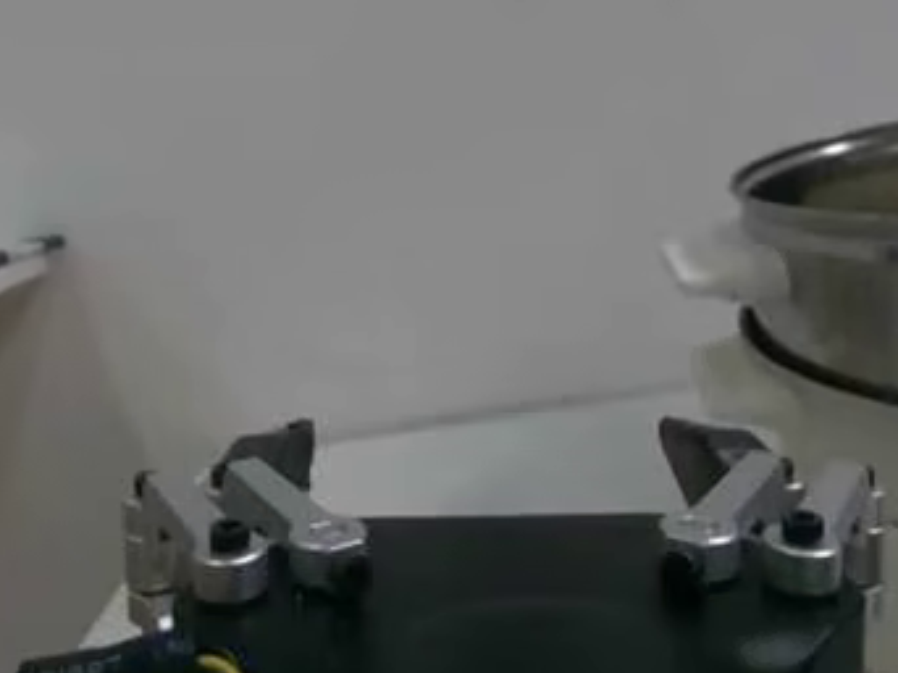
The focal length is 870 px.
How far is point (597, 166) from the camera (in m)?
0.72
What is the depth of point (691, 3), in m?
0.69
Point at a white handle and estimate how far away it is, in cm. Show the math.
Position in the image: (726, 264)
Edges: (679, 284), (779, 252)
Span in pixels = sqrt((779 - 679)^2 + (284 - 252)^2) = 105 px
Real span: about 4.4 cm
Distance from the camera = focal length * real span / span in pixels = 870 * 4.4 / 105 = 36.5 cm
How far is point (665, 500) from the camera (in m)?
0.57
